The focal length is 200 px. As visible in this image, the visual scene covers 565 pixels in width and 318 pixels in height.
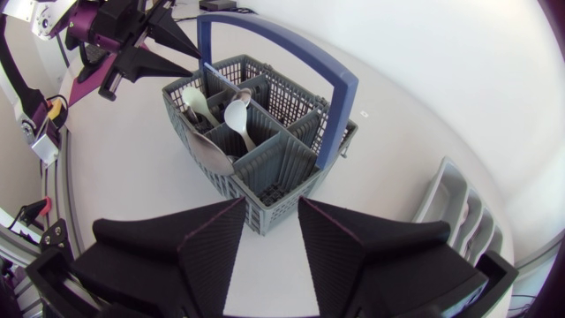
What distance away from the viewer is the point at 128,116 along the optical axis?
1.182ft

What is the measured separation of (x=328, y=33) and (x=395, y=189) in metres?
0.619

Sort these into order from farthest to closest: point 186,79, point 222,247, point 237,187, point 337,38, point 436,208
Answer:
point 337,38
point 436,208
point 186,79
point 237,187
point 222,247

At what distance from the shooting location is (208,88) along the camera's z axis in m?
0.287

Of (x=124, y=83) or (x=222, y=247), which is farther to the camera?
(x=124, y=83)

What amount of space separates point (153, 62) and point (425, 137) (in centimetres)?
57.6

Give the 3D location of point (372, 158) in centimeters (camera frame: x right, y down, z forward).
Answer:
(18.7, 1.9, 34.9)

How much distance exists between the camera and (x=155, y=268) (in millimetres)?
34

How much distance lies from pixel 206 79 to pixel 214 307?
28.6 centimetres

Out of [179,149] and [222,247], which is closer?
[222,247]

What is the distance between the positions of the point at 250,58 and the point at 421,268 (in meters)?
0.330

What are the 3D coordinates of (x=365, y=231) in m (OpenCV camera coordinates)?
(0.027, 0.025, 0.052)

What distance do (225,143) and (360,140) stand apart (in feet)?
0.878

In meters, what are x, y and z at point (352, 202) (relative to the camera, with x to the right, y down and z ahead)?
(0.123, 0.085, 0.291)

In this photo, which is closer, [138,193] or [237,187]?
[237,187]

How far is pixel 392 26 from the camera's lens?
1.513 ft

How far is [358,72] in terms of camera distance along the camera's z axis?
552mm

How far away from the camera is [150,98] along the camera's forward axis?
0.399 m

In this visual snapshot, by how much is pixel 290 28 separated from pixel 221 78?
64.8 centimetres

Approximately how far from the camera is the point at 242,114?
0.213 meters

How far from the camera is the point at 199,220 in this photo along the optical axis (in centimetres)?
6.0

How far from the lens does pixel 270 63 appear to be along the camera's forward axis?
1.709 ft

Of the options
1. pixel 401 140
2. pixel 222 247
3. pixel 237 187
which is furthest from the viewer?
pixel 401 140
